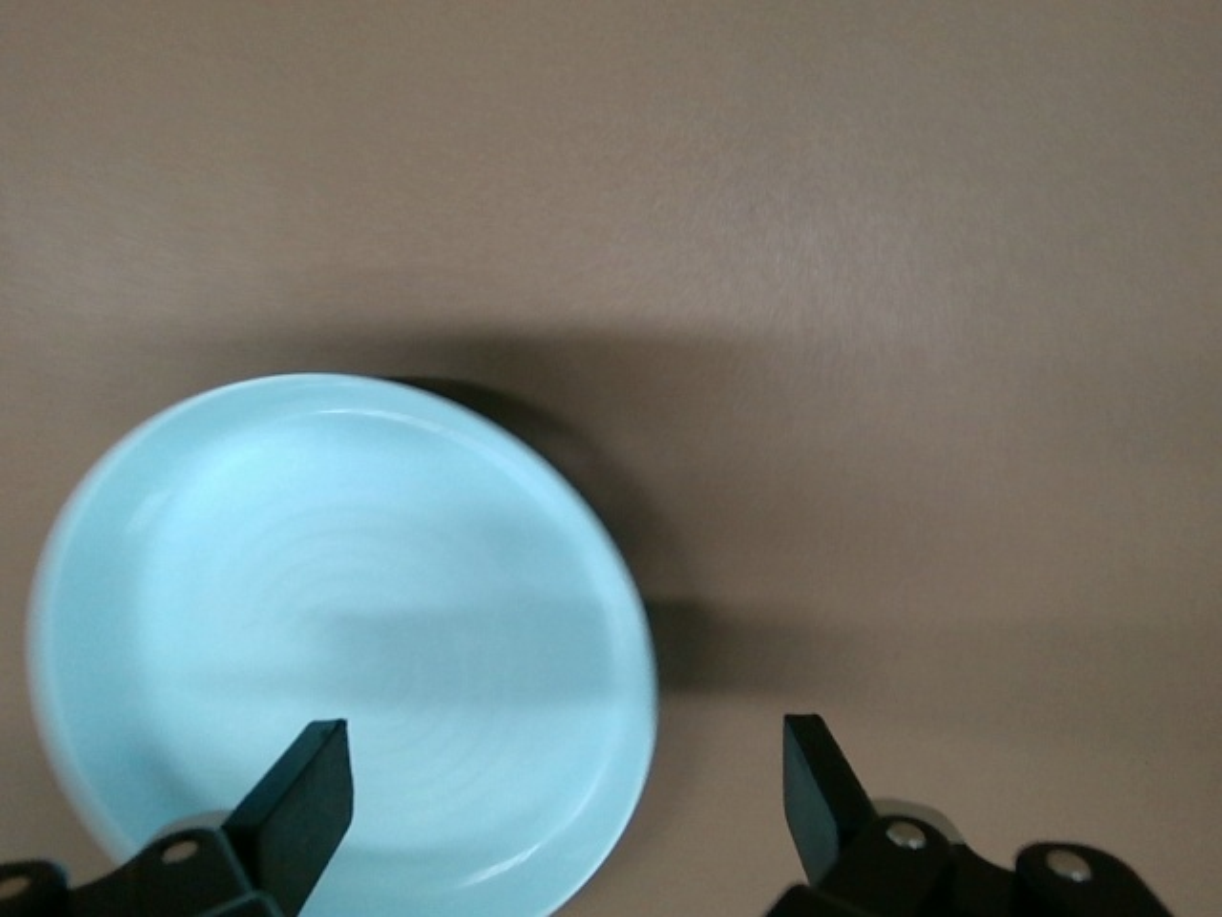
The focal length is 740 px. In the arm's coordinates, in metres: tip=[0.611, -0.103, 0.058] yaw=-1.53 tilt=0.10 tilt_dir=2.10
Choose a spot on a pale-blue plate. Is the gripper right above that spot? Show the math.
Pale-blue plate: at (346, 612)
Going straight down, the gripper lands at: (593, 634)
Offset right in the picture ≈ -0.077 m
Offset up in the picture ≈ 0.004 m
Picture right, in the arm's axes = (cos(yaw), sin(yaw)) = (cos(-1.53), sin(-1.53)) = (0.041, -0.999)
Picture up, in the arm's axes = (-sin(yaw), cos(yaw)) = (0.999, 0.041)
Move = offset right · picture right + offset up · picture up = -0.077 · (0.041, -0.999) + 0.004 · (0.999, 0.041) = (0.001, 0.077) m
New position = tip + move = (0.611, -0.103) + (0.001, 0.077) = (0.612, -0.026) m
Distance to move = √(0.001² + 0.077²) = 0.077 m
Lined up (within 0.02 m)? 0.077 ≥ 0.02, so no
